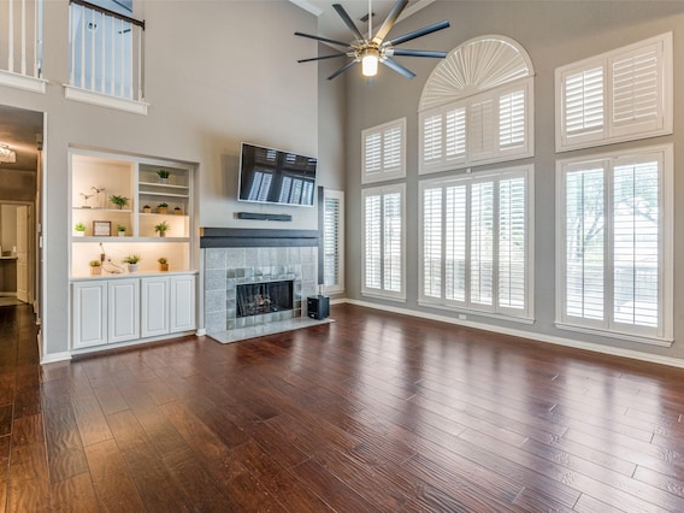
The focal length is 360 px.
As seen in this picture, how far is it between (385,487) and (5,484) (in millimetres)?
2156

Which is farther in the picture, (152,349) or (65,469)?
(152,349)

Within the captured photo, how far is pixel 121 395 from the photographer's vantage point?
125 inches

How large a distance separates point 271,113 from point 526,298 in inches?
194

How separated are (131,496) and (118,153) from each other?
4.17 meters

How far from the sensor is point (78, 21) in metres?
4.34

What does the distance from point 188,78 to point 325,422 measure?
4.88 m

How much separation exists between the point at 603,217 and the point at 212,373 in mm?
5013

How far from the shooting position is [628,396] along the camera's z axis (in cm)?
334

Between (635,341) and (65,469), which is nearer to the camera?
(65,469)

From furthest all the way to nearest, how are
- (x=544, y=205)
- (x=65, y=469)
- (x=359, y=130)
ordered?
1. (x=359, y=130)
2. (x=544, y=205)
3. (x=65, y=469)

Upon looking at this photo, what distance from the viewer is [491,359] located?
4327 mm

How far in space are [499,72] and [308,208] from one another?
3671 mm

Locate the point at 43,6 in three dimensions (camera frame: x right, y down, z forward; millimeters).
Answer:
(-3320, -2781, 3864)

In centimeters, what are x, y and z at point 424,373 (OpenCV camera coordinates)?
(87, 124, 381)

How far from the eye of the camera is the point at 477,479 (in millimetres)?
2109

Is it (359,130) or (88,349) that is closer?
(88,349)

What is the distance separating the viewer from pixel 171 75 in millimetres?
4854

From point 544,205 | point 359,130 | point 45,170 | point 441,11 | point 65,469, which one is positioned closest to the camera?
point 65,469

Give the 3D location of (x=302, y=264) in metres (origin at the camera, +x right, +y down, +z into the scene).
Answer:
(-0.72, 0.14, 6.44)

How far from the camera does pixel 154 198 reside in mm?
5179

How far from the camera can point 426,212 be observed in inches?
257

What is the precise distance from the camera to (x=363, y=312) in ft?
23.2
